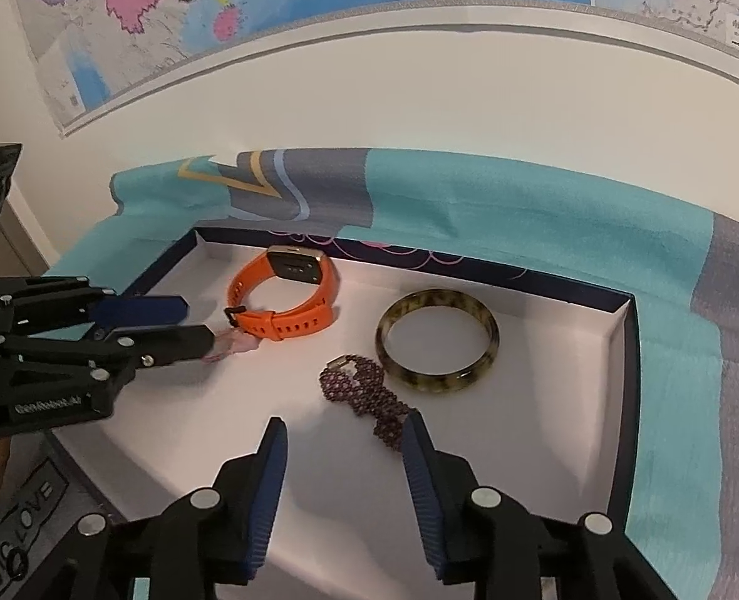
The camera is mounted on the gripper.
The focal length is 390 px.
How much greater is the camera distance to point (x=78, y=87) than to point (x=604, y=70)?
21.9 cm
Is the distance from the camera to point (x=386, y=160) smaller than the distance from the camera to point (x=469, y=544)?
no
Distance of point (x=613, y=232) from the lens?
21.0 cm
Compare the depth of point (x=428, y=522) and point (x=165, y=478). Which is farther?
point (x=165, y=478)
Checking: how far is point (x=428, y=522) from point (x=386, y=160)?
24.9 cm
